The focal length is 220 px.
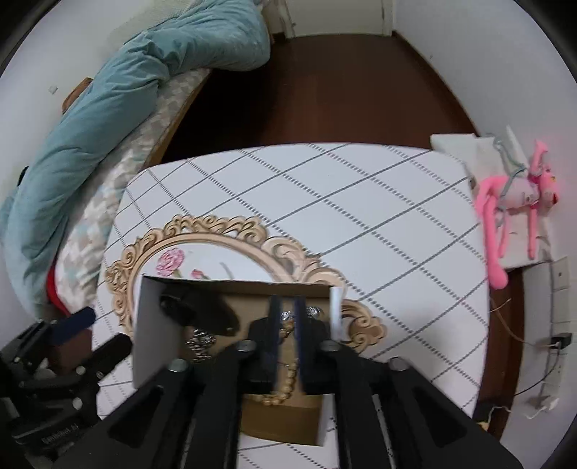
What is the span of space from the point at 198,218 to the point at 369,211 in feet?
0.68

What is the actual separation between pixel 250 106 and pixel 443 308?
3.902ft

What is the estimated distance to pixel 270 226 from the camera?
0.24m

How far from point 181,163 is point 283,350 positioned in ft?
1.02

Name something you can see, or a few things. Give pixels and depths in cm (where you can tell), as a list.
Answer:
- silver chain (200,341)
- pink plush toy (519,202)
- beads (285,390): 18.0 cm
- box (155,325): 18.6 cm

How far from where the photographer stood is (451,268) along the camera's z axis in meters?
0.18

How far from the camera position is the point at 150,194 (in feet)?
1.02

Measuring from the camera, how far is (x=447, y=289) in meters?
0.18

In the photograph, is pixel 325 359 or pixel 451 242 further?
pixel 451 242

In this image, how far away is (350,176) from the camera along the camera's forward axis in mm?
242

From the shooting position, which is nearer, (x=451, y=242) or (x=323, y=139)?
(x=451, y=242)

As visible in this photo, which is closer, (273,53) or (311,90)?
(311,90)

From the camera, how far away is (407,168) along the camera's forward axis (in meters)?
0.23

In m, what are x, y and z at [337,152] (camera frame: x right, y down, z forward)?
(0.062, -0.115, 0.256)

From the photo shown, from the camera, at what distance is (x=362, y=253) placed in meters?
0.21

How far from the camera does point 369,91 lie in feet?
2.88

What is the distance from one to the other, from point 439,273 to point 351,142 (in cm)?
75.7

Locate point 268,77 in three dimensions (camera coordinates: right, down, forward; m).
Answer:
(-0.113, -1.027, 1.077)
